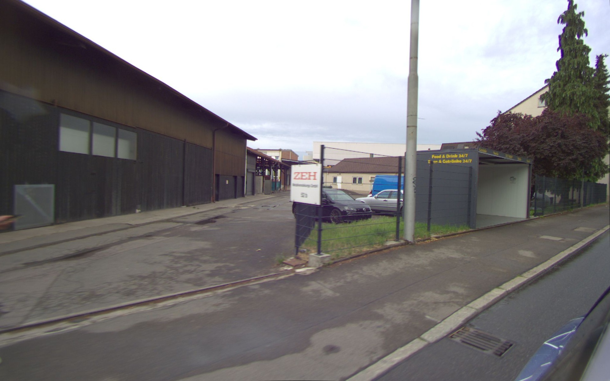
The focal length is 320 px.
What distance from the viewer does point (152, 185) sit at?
16.0 m

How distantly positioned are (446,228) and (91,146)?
12597 millimetres

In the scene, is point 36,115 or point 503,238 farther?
point 36,115

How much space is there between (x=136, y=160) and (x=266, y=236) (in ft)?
28.3

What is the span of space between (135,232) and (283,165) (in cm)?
4974

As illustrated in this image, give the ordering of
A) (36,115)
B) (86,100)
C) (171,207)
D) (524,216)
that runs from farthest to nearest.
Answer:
(171,207)
(524,216)
(86,100)
(36,115)

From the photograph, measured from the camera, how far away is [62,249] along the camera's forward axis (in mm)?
7541

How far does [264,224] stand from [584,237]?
406 inches

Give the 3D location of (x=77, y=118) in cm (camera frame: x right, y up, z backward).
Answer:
(-795, 233, -1125)

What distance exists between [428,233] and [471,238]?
1.22m

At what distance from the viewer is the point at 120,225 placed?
1117cm

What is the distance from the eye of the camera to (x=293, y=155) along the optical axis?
3148 inches

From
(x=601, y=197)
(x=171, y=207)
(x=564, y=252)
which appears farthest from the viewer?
(x=601, y=197)

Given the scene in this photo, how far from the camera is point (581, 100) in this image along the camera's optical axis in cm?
2604

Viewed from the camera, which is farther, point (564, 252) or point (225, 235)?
point (225, 235)

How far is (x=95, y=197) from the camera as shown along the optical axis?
39.9 ft

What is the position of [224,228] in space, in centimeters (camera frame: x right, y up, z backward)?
(-268, -142, -1106)

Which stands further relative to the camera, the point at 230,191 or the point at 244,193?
the point at 244,193

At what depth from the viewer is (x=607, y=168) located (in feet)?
96.8

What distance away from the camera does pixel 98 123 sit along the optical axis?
12.2 metres

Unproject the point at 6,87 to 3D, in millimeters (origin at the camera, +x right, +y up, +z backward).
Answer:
(-8149, 2662, -8741)

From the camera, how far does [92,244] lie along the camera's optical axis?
820cm

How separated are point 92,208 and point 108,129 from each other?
316cm
